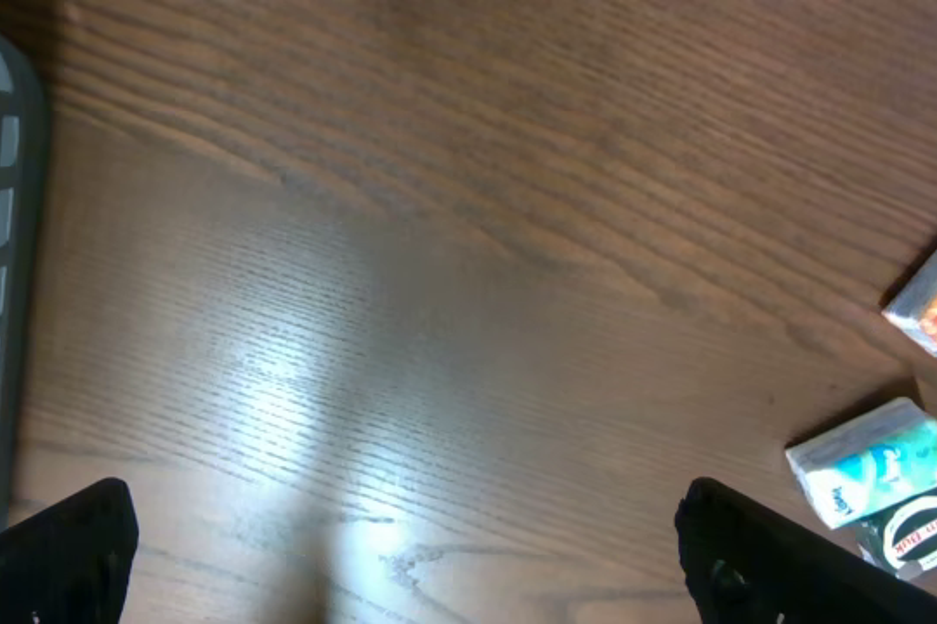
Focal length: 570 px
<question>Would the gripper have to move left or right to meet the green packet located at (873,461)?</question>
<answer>right</answer>
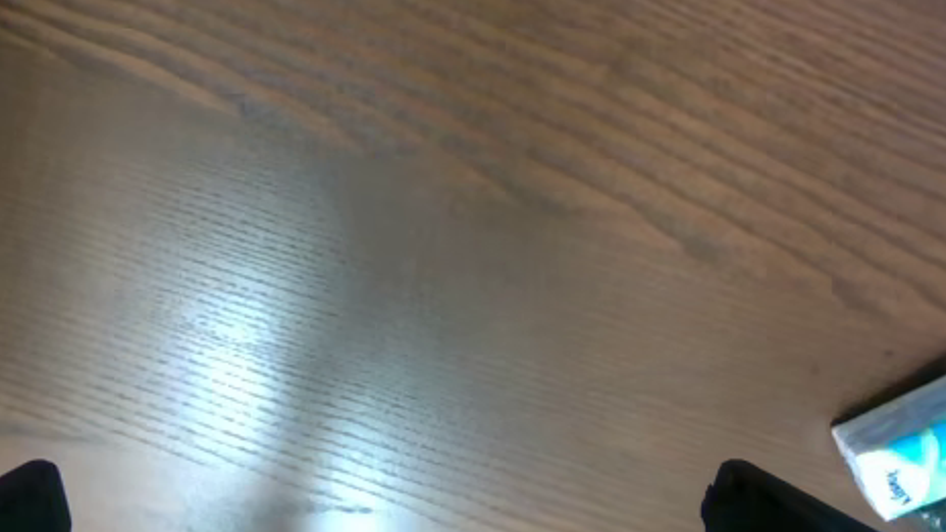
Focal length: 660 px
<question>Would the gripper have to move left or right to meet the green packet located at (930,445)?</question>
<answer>right</answer>
